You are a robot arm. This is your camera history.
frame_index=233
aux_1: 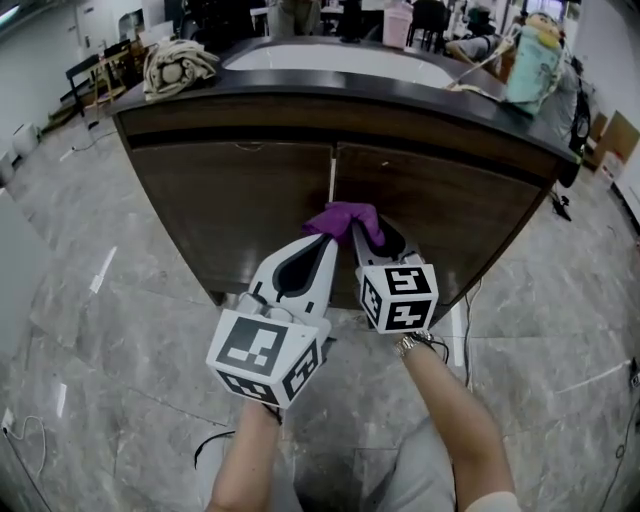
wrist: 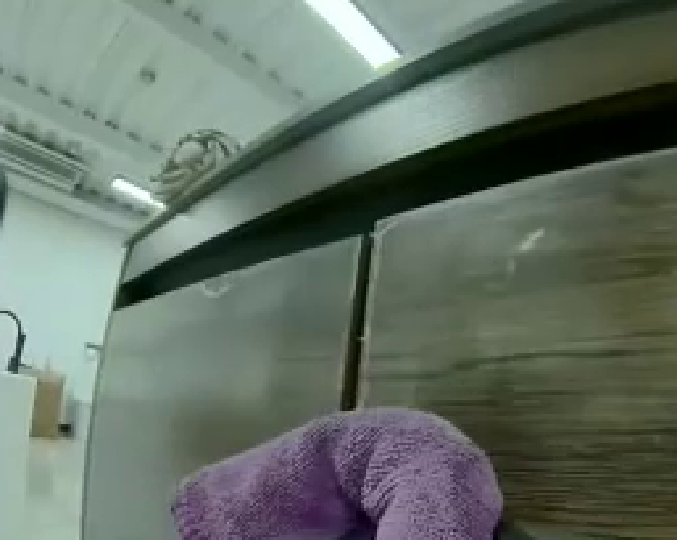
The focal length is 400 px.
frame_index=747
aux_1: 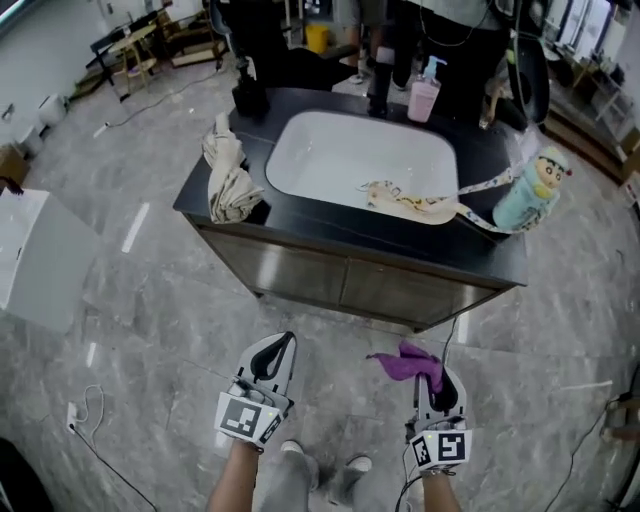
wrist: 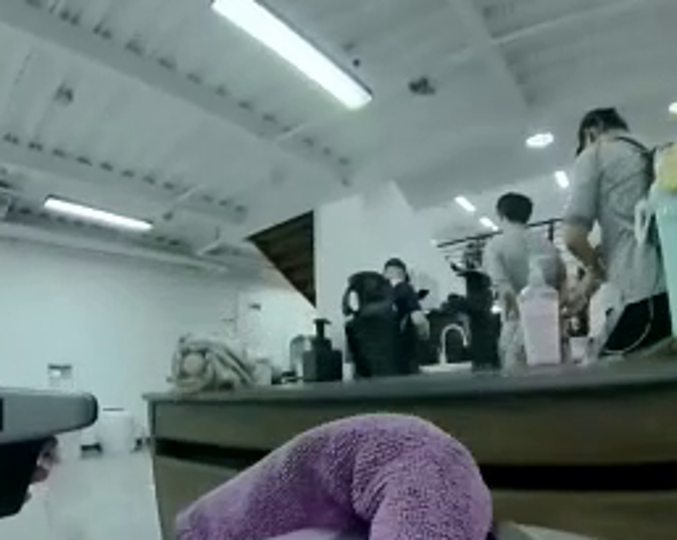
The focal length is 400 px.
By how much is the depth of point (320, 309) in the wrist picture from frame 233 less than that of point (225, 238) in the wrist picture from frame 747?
511 cm
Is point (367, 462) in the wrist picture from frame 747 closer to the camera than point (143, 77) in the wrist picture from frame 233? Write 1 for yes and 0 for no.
1
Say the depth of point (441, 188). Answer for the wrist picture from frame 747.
approx. 390 cm
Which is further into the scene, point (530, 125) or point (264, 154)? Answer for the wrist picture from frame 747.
point (264, 154)
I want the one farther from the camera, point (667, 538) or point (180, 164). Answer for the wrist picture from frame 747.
point (180, 164)
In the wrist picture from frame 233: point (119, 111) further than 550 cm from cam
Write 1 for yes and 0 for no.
0
